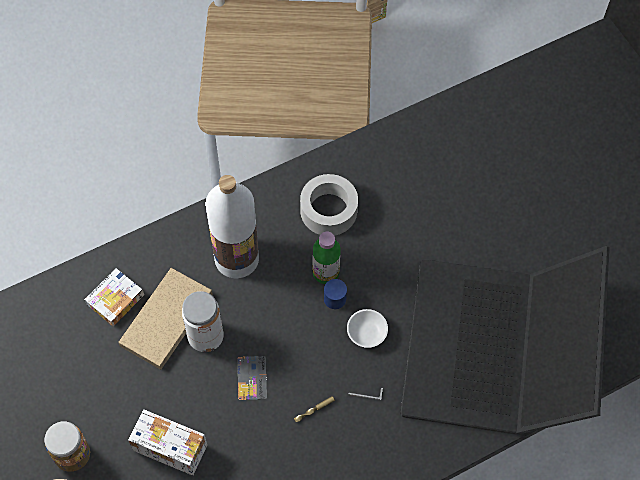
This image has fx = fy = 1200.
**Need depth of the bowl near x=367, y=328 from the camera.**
232 cm.

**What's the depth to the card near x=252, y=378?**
227 cm.

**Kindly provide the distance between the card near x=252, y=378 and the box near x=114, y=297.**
31 cm.

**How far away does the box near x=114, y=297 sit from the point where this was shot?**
232 cm.

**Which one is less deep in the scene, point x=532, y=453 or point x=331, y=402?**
Point x=331, y=402.

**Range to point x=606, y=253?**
220 cm.

